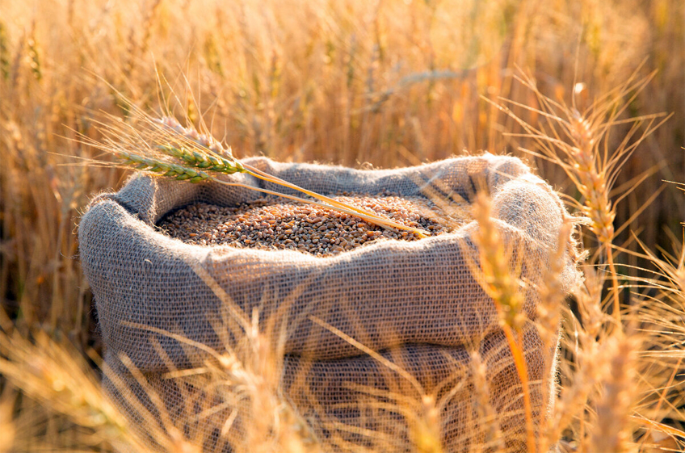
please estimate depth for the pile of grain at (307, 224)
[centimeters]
Around 64.5 centimeters.
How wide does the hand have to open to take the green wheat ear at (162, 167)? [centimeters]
Around 1.1 centimeters.
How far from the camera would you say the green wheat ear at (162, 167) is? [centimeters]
Around 59.8 centimeters.
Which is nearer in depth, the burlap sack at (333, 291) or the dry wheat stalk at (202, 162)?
The burlap sack.
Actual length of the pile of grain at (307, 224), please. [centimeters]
Around 26.5 centimeters.
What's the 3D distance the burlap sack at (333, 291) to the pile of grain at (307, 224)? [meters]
Around 0.133 meters.
